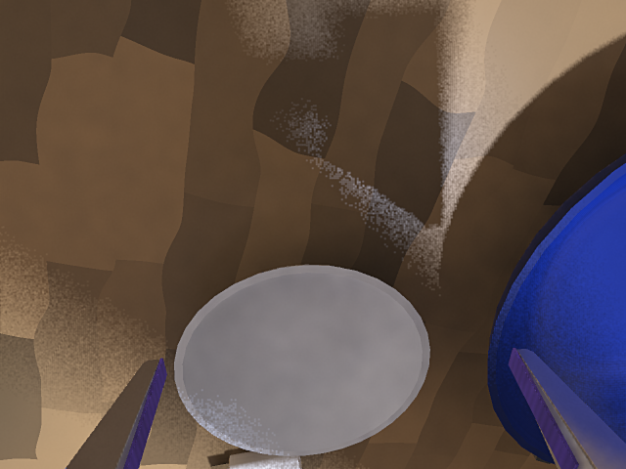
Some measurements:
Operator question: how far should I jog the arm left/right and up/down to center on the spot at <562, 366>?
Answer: 10.4cm to the right; 5.5cm down
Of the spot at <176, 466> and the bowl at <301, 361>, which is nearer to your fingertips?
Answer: the bowl at <301, 361>
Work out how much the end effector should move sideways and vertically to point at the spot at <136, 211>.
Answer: 6.7cm to the left; 2.6cm up
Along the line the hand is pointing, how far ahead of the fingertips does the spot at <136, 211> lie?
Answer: about 4.6cm
